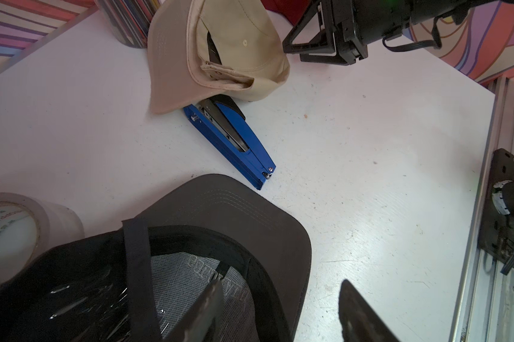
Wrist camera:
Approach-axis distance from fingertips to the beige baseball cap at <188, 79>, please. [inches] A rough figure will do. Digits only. 10
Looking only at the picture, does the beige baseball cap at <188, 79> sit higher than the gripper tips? yes
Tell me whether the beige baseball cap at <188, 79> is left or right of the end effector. left
